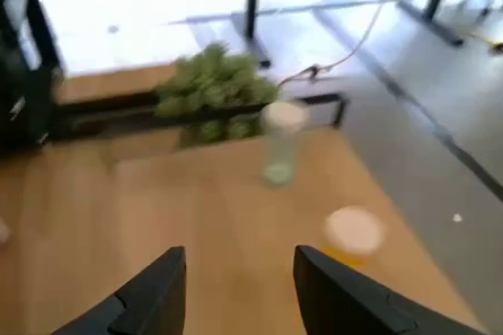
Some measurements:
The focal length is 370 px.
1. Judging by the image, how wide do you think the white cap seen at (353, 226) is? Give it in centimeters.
3.0
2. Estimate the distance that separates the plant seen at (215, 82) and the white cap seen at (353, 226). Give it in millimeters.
277
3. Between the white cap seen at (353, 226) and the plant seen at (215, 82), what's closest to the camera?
white cap
